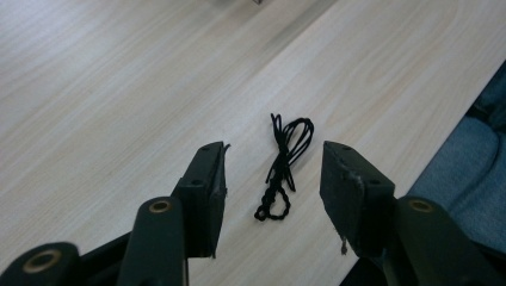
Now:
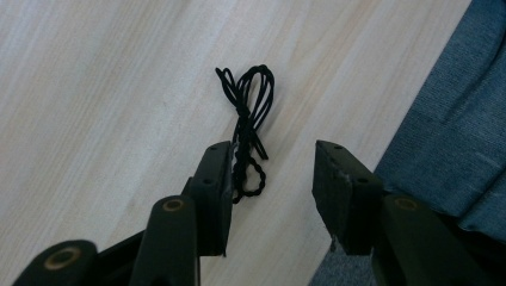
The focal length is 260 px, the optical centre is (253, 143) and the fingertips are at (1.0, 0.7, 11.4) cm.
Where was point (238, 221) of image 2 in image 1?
[257, 240]
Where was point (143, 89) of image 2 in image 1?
[211, 117]
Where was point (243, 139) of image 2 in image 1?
[278, 171]
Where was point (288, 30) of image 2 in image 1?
[327, 102]
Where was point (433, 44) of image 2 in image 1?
[438, 132]
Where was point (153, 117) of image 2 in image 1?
[212, 138]
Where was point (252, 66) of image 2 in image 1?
[299, 117]
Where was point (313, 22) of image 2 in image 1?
[346, 101]
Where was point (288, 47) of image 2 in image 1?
[325, 113]
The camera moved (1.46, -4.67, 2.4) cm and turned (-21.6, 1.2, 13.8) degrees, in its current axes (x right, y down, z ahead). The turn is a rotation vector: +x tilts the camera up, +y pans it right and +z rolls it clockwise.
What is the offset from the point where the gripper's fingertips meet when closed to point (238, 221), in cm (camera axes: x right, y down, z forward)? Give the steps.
Same point in image 1: (257, 240)
Lens distortion: small
Without the rotation = (257, 240) rotated by (21.6, -1.2, -13.8) degrees = (262, 136)
Disparity in y = 136 − 221 = -85 px
Pixels from centre = 136 − 143 = -7 px
Depth = (focal length × move down − pixels from centre × move ahead) ÷ disparity = (260 × (-4.67) − (-7) × 2.4) ÷ (-85) = (-1214.2 − (-16.8)) ÷ (-85) = -1197.4 ÷ (-85) = 14.1 cm
Right of the camera = (x − centre x) × depth ÷ focal length = (238 − 253) × 14.1 ÷ 260 = -0.8 cm
Down from the camera = (y − centre y) × depth ÷ focal length = (221 − 143) × 14.1 ÷ 260 = 4.2 cm
From the fingertips = (right, down, depth) − fingertips = (-0.8, 4.2, 14.1) − (1.0, 0.7, 11.4) = (-1.8, 3.5, 2.7) cm
Between the fingers? no
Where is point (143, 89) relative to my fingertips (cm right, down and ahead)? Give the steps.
Same point in image 1: (211, 117)
Lens distortion: small
Without the rotation = (211, 117) rotated by (21.6, -1.2, -13.8) degrees = (182, 23)
Disparity in y = 23 − 89 = -66 px
Pixels from centre = 23 − 143 = -120 px
Depth = (focal length × move down − pixels from centre × move ahead) ÷ disparity = (260 × (-4.67) − (-120) × 2.4) ÷ (-66) = (-1214.2 − (-288)) ÷ (-66) = -926.2 ÷ (-66) = 14.0 cm
Right of the camera = (x − centre x) × depth ÷ focal length = (143 − 253) × 14.0 ÷ 260 = -5.9 cm
Down from the camera = (y − centre y) × depth ÷ focal length = (89 − 143) × 14.0 ÷ 260 = -2.9 cm
From the fingertips = (right, down, depth) − fingertips = (-5.9, -2.9, 14.0) − (1.0, 0.7, 11.4) = (-6.9, -3.6, 2.6) cm
Between the fingers? no
